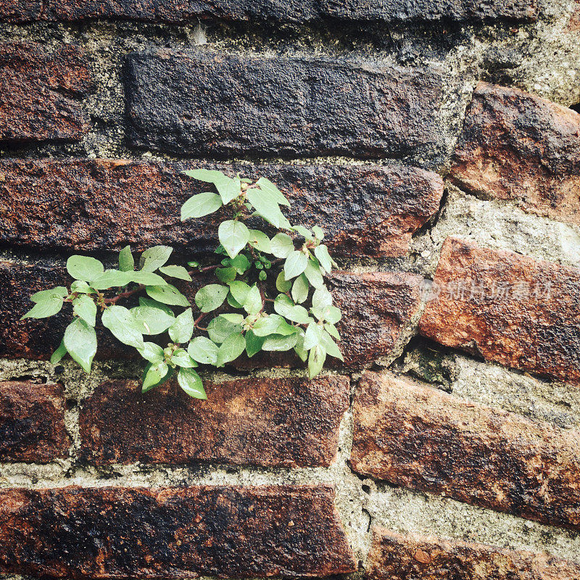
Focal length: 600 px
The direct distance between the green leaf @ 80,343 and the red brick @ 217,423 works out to 115 millimetres.
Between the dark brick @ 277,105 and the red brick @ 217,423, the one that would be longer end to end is the dark brick.
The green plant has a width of 212 millimetres.
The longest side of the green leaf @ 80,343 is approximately 35 millimetres.
